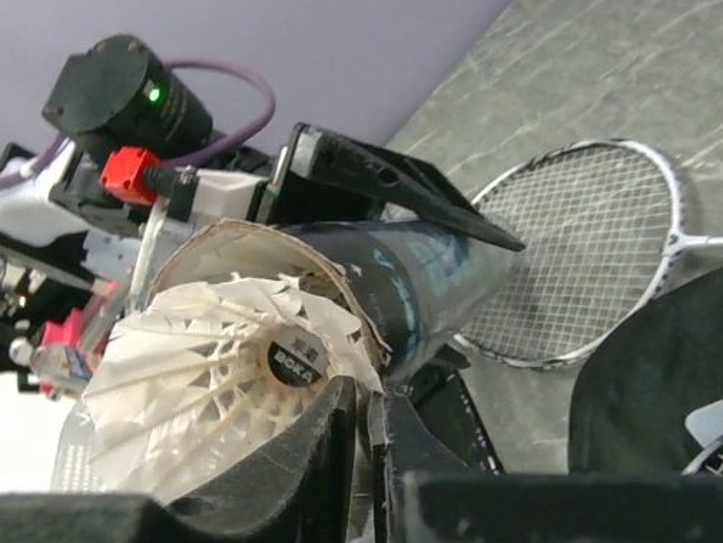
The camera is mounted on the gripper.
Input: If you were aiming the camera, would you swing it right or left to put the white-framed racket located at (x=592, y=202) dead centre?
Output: right
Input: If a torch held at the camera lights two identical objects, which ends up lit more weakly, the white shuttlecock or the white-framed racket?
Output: the white-framed racket
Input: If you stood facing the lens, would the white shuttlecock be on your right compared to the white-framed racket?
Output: yes
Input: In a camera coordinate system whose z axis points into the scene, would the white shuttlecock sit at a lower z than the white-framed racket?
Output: yes
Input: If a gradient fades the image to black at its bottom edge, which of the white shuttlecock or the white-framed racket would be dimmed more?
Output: the white shuttlecock
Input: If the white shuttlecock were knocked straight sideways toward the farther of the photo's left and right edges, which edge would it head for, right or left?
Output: right
